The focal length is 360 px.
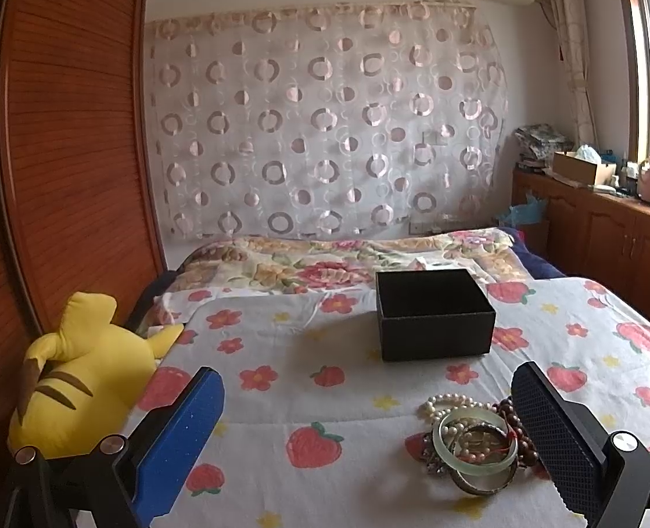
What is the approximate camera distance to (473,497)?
0.212 metres

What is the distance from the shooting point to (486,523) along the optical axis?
0.187 metres

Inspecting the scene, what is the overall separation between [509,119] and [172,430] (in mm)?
2534

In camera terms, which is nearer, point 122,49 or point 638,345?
point 638,345

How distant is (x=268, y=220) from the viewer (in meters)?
2.259

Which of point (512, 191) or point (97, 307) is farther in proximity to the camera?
point (512, 191)

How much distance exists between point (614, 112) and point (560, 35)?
0.630 metres

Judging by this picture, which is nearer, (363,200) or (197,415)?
(197,415)

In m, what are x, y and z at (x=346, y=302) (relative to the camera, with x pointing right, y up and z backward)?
(0.031, -0.058, -0.526)

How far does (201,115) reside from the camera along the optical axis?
6.562 ft

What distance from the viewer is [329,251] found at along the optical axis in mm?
1506

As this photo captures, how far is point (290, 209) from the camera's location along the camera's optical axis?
2239 millimetres

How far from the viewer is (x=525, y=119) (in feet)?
6.643

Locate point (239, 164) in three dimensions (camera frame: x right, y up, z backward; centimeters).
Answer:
(-54.0, 61.6, -212.5)

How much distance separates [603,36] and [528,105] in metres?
0.777

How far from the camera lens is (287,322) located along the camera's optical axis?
19.15 inches

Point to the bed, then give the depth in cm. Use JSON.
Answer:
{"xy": [311, 395], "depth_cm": 34.9}

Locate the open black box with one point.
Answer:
(434, 315)

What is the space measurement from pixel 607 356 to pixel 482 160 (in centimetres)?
207.0
